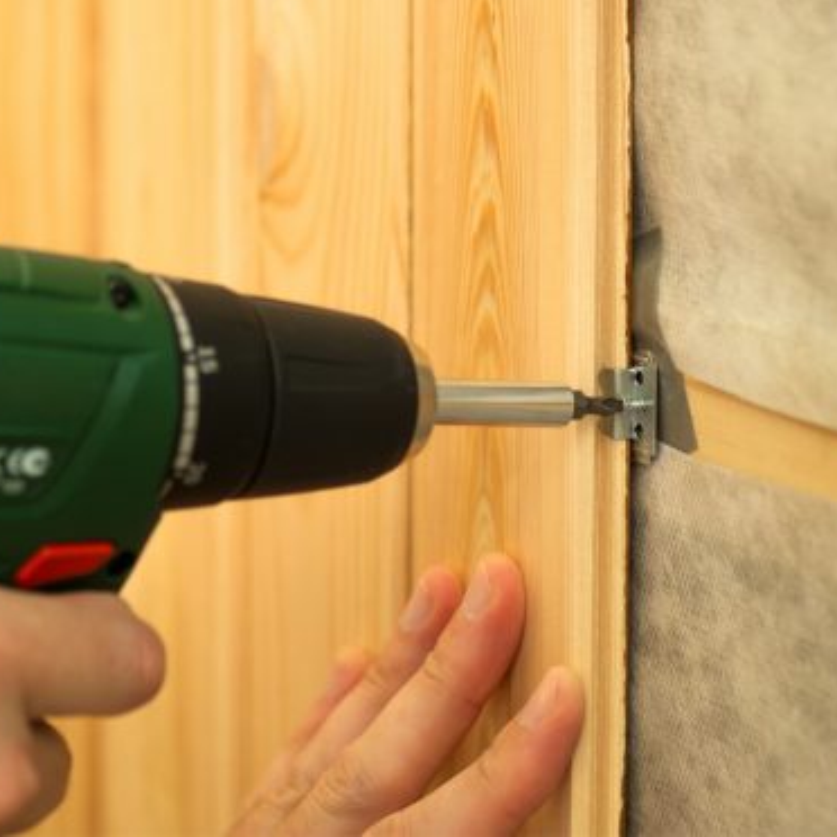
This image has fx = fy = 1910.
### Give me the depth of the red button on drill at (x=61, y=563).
48.5 centimeters.

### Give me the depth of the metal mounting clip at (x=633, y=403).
52.4 centimeters.

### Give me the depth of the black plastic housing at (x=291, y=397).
50.8 centimeters.

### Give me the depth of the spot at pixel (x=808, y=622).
45.6 centimeters.

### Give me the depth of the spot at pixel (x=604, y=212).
52.4 centimeters.

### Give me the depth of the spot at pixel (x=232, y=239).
74.5 centimeters.

